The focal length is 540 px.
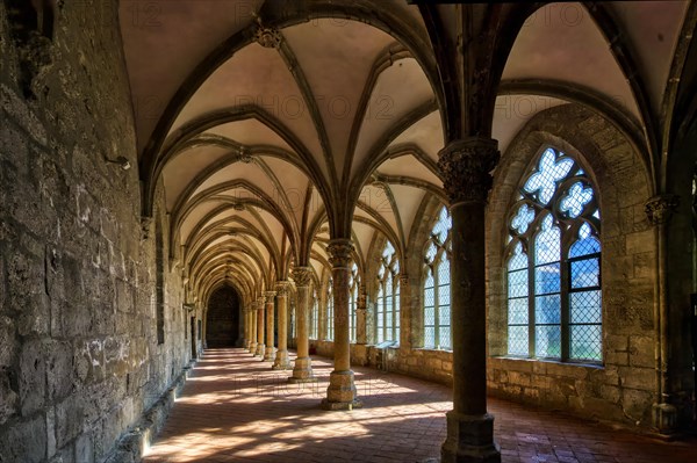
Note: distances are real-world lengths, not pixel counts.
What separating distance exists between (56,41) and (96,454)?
3.09 m

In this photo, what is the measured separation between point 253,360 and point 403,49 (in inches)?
707

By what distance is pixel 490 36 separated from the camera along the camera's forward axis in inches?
201

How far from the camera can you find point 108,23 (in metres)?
5.54

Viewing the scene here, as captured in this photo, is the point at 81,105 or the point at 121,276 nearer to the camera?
the point at 81,105

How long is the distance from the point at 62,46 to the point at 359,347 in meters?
16.3

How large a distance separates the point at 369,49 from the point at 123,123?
3539mm

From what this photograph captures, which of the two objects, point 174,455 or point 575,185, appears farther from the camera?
point 575,185

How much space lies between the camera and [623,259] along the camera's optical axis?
7.75 metres

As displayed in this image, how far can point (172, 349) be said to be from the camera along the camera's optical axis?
38.4ft

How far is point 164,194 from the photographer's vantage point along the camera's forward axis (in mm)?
11750

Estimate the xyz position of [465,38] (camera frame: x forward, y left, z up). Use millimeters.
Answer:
(5137, -1120, 1850)

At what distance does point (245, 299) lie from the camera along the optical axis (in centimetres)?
3672

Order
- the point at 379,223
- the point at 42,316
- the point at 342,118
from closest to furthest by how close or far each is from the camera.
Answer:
the point at 42,316 < the point at 342,118 < the point at 379,223

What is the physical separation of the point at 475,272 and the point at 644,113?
3.73 metres

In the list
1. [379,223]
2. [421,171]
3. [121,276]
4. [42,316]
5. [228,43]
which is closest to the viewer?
[42,316]

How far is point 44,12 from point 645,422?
7928 millimetres

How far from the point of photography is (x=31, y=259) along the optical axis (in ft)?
9.49

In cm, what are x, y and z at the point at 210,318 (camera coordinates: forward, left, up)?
(4166, 1071, -678)

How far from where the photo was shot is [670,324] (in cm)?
691

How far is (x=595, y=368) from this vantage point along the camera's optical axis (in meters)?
8.17

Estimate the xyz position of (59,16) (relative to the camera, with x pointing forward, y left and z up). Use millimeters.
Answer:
(3457, 1864, 1388)
